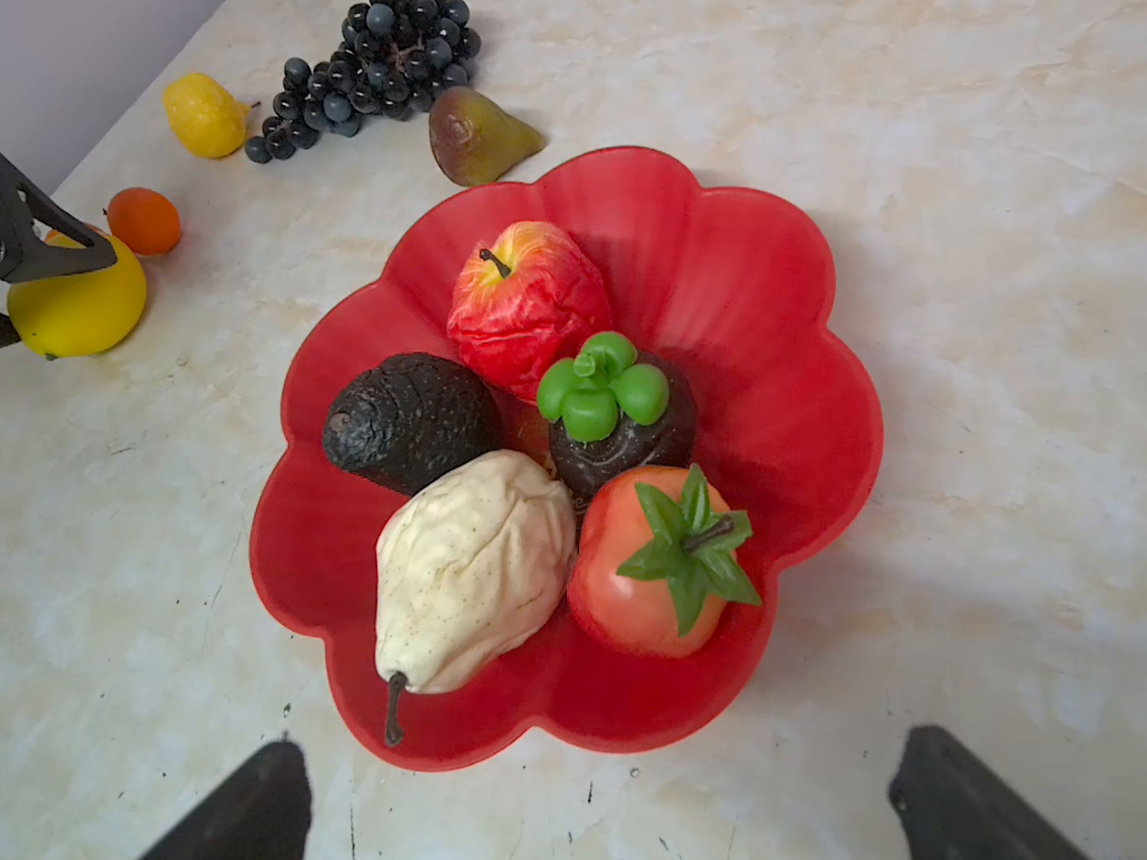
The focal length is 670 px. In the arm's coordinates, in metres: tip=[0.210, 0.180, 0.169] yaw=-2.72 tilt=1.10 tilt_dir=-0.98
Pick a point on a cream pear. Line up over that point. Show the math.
Cream pear: pixel (471, 566)
Going straight down, the gripper lands at: (750, 844)
Offset right in the picture ≈ -0.075 m
Offset up in the picture ≈ 0.070 m
Picture right, in the arm's axes = (cos(yaw), sin(yaw)) = (cos(-2.72), sin(-2.72)) = (-0.912, -0.409)
Picture up, in the arm's axes = (-sin(yaw), cos(yaw)) = (0.409, -0.912)
Move = offset right * picture right + offset up * picture up = -0.075 * (-0.912, -0.409) + 0.070 * (0.409, -0.912) = (0.097, -0.033) m
New position = tip + move = (0.210, 0.180) + (0.097, -0.033) = (0.307, 0.147) m
Length of the move = sqrt(0.097^2 + (-0.033)^2) = 0.102 m
Lined up before the move (within 0.02 m)? 0.102 >= 0.02, so no
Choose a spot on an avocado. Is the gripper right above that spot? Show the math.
Avocado: pixel (413, 421)
Going straight down, the gripper lands at: (750, 844)
Offset right in the picture ≈ -0.106 m
Offset up in the picture ≈ 0.126 m
Picture right, in the arm's axes = (cos(yaw), sin(yaw)) = (cos(-2.72), sin(-2.72)) = (-0.912, -0.409)
Picture up, in the arm's axes = (-sin(yaw), cos(yaw)) = (0.409, -0.912)
Move = offset right * picture right + offset up * picture up = -0.106 * (-0.912, -0.409) + 0.126 * (0.409, -0.912) = (0.148, -0.072) m
New position = tip + move = (0.210, 0.180) + (0.148, -0.072) = (0.358, 0.108) m
Length of the move = sqrt(0.148^2 + (-0.072)^2) = 0.165 m
Lined up (within 0.02 m)? 0.165 >= 0.02, so no
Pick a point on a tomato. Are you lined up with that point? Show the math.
Tomato: pixel (656, 566)
Going straight down, the gripper lands at: (750, 844)
Offset right in the picture ≈ -0.011 m
Offset up in the picture ≈ 0.061 m
Picture right, in the arm's axes = (cos(yaw), sin(yaw)) = (cos(-2.72), sin(-2.72)) = (-0.912, -0.409)
Picture up, in the arm's axes = (-sin(yaw), cos(yaw)) = (0.409, -0.912)
Move = offset right * picture right + offset up * picture up = -0.011 * (-0.912, -0.409) + 0.061 * (0.409, -0.912) = (0.035, -0.051) m
New position = tip + move = (0.210, 0.180) + (0.035, -0.051) = (0.245, 0.129) m
Length of the move = sqrt(0.035^2 + (-0.051)^2) = 0.062 m
Lined up (within 0.02 m)? 0.062 >= 0.02, so no
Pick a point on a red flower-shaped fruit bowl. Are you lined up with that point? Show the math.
Red flower-shaped fruit bowl: pixel (759, 316)
Going straight down, the gripper lands at: (750, 844)
Offset right in the picture ≈ 0.028 m
Offset up in the picture ≈ 0.174 m
Picture right, in the arm's axes = (cos(yaw), sin(yaw)) = (cos(-2.72), sin(-2.72)) = (-0.912, -0.409)
Picture up, in the arm's axes = (-sin(yaw), cos(yaw)) = (0.409, -0.912)
Move = offset right * picture right + offset up * picture up = 0.028 * (-0.912, -0.409) + 0.174 * (0.409, -0.912) = (0.046, -0.170) m
New position = tip + move = (0.210, 0.180) + (0.046, -0.170) = (0.256, 0.010) m
Length of the move = sqrt(0.046^2 + (-0.170)^2) = 0.176 m
Lined up (within 0.02 m)? 0.176 >= 0.02, so no
